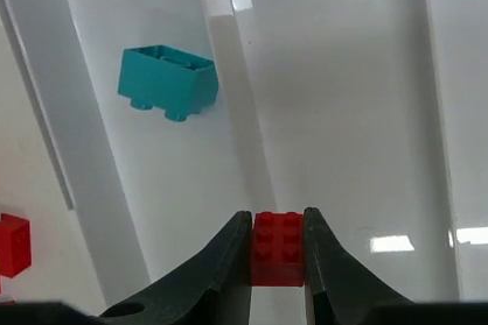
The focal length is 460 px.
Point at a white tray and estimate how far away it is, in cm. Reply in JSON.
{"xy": [30, 75], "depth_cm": 19.5}
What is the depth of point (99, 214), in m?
0.22
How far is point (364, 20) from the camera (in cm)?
19.3
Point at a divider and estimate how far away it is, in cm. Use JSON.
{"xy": [225, 51], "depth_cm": 20.8}
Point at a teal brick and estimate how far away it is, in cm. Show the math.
Position in the image: (167, 83)
Edge pixels: (120, 68), (216, 97)
Apparent span = sqrt((216 - 120)**2 + (97 - 68)**2) = 100 px
Actual span ~ 4.2 cm
Depth = focal length * actual span / apparent span = 460 * 4.2 / 100 = 19.3 cm
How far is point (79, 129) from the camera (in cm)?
21.9
